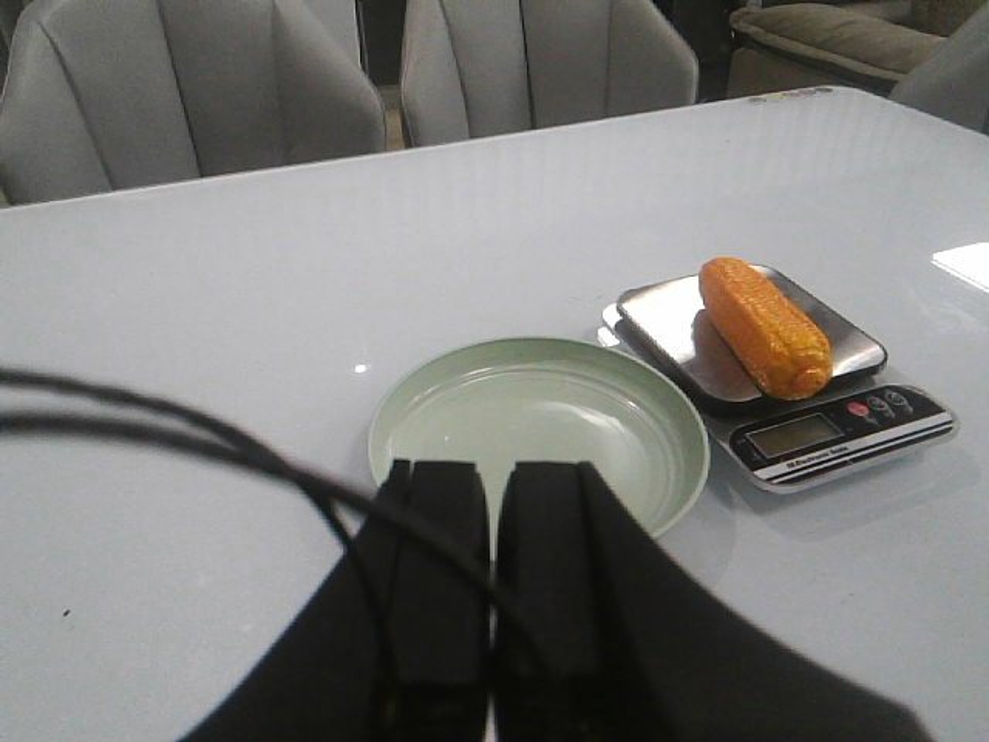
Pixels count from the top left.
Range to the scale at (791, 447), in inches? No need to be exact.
17in
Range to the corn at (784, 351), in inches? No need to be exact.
17in
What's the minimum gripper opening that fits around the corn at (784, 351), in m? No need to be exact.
0.05m
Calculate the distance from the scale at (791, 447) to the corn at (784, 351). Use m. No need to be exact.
0.06m
